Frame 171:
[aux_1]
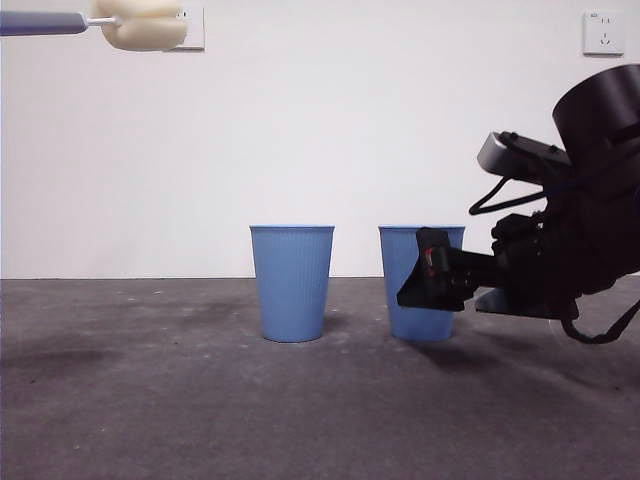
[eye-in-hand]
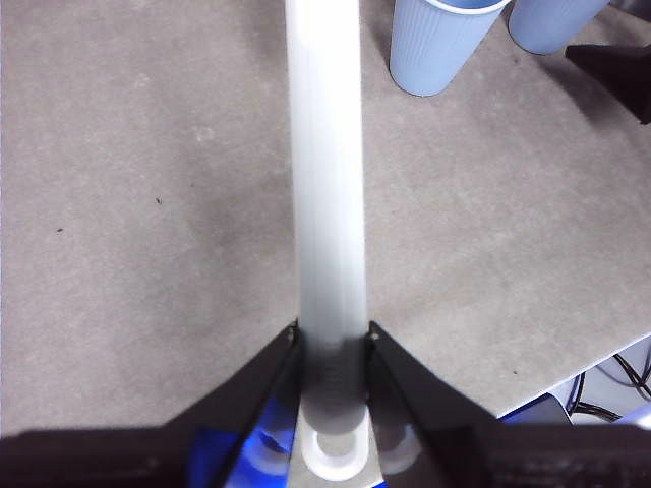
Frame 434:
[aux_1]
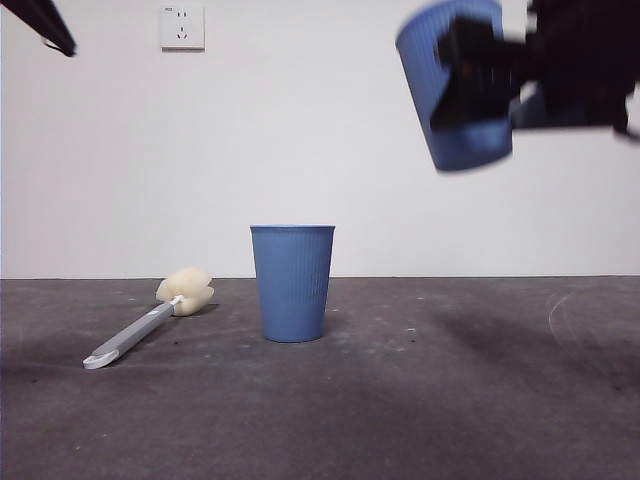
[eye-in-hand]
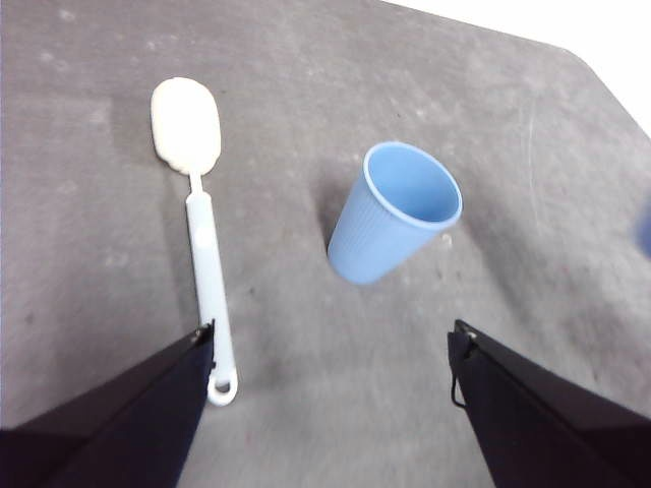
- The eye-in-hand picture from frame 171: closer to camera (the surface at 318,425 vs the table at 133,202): The surface at 318,425.
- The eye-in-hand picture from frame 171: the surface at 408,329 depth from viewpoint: 34.0 centimetres.
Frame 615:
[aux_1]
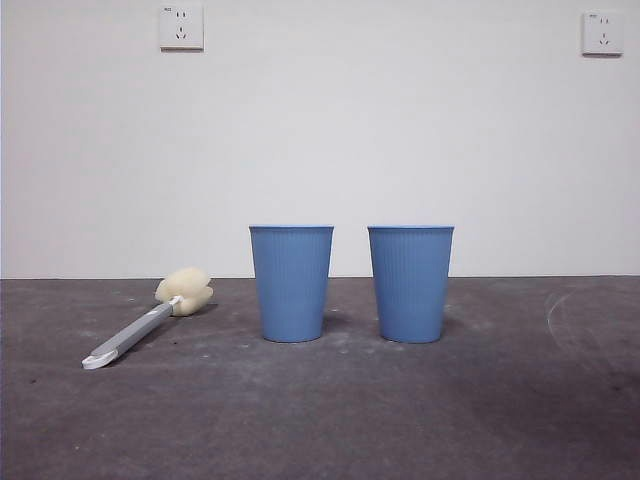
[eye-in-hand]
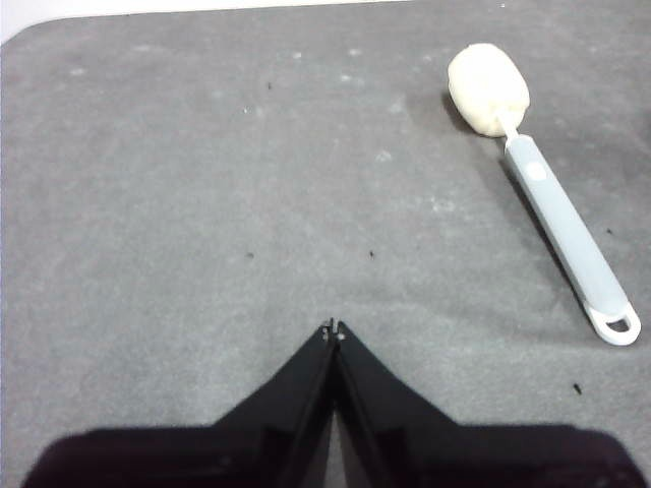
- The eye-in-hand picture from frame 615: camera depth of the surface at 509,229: 28.7 centimetres.
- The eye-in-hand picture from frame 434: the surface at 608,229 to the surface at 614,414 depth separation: 54.5 centimetres.
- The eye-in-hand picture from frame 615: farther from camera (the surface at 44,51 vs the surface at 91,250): The surface at 44,51.
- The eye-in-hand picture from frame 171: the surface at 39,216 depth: 34.6 centimetres.
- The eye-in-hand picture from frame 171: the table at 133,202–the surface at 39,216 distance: 6.8 centimetres.
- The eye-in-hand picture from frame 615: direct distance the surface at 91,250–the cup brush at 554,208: 27.8 centimetres.
